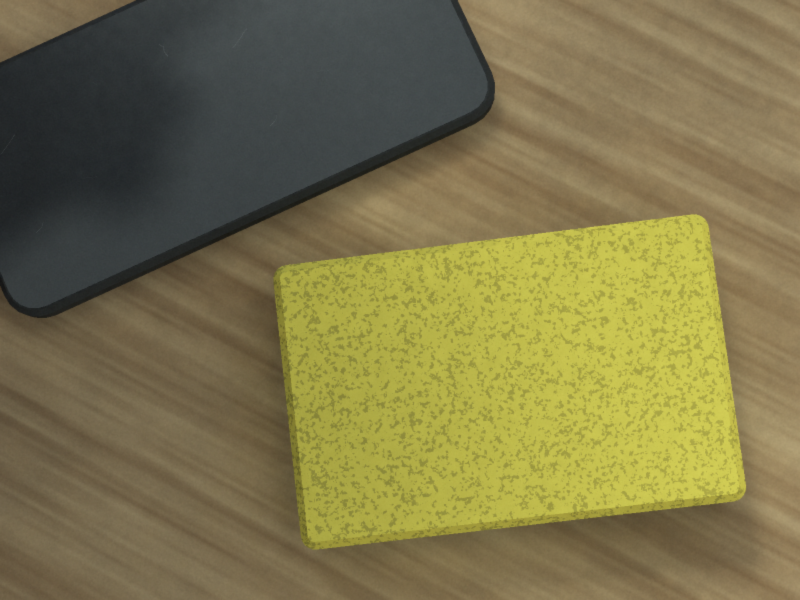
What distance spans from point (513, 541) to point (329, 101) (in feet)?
0.415

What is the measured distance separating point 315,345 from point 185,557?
71mm

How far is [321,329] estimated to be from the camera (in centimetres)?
33.9

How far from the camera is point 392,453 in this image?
0.335m

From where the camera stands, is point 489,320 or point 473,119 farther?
point 473,119

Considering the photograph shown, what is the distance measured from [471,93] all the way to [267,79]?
0.055 m

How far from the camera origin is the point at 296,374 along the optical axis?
33.8 centimetres

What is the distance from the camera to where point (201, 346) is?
0.366 m

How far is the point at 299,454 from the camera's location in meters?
0.336

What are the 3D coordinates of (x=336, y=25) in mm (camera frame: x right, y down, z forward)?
(-17, -74, 365)

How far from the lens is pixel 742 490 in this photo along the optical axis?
33.0 centimetres

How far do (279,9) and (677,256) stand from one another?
4.94 inches

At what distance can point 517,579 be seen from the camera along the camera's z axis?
1.165 ft

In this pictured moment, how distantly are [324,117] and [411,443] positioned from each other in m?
0.092

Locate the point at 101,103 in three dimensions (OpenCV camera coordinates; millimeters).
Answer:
(-81, -53, 366)

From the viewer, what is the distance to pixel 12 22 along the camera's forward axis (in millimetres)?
379

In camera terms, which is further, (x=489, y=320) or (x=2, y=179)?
(x=2, y=179)

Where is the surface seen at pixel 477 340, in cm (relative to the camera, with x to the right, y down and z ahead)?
(1.9, 1.0, 33.6)

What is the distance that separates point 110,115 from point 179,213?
33mm

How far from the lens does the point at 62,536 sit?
363mm
